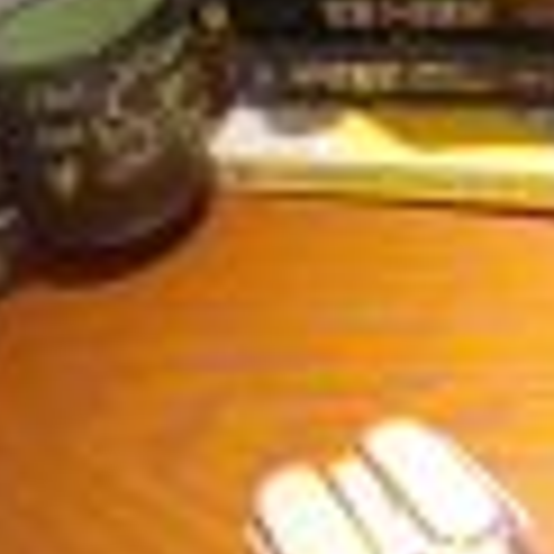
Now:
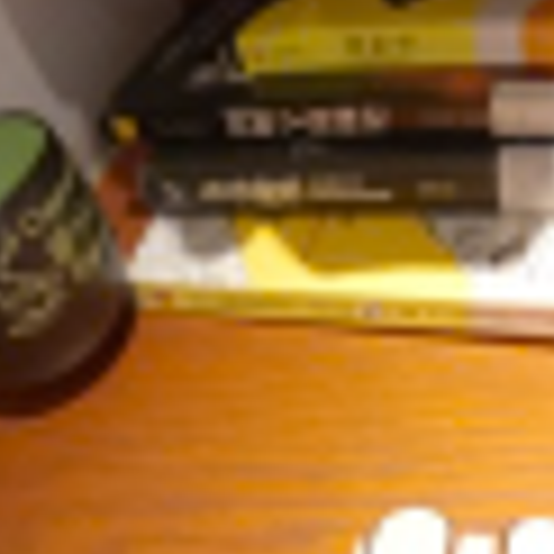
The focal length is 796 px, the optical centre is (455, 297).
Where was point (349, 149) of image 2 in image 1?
[448, 41]
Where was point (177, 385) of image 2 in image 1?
[263, 255]
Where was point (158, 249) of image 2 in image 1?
[241, 130]
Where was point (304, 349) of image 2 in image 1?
[395, 225]
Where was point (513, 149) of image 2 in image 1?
out of view
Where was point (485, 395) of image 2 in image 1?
out of view
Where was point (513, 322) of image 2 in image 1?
out of view
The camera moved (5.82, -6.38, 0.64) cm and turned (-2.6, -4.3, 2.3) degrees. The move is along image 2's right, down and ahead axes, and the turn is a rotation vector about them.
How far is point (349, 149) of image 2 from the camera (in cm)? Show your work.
Match in image 1: (448, 41)
Lens distortion: too large to triangulate
Estimated depth ≈ 31.1 cm
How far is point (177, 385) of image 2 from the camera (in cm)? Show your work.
Match in image 1: (263, 255)
Lens distortion: too large to triangulate
Estimated depth ≈ 30.5 cm
